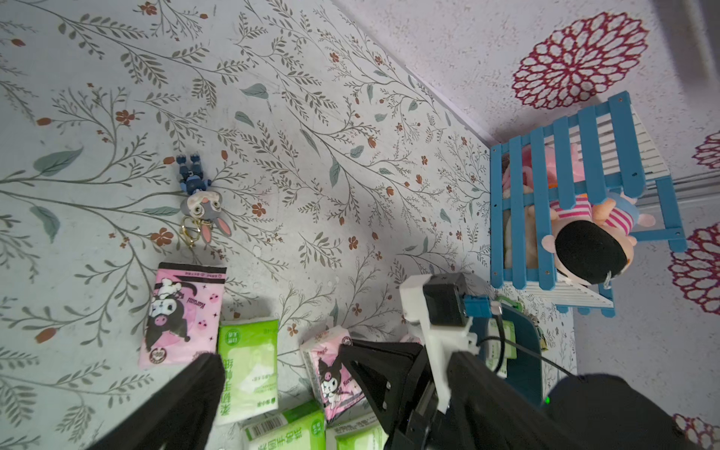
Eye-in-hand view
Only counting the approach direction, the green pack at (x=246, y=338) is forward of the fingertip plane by 0.095 metres.
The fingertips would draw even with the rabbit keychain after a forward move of 0.142 metres.
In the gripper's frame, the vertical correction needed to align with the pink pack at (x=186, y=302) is 0.059 metres down.
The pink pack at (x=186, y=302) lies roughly 0.169 metres from the fingertips.
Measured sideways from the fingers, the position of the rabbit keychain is 0.125 metres to the left.
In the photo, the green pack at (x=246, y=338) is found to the left of the gripper.
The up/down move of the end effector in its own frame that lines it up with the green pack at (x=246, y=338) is 0.100 metres down.
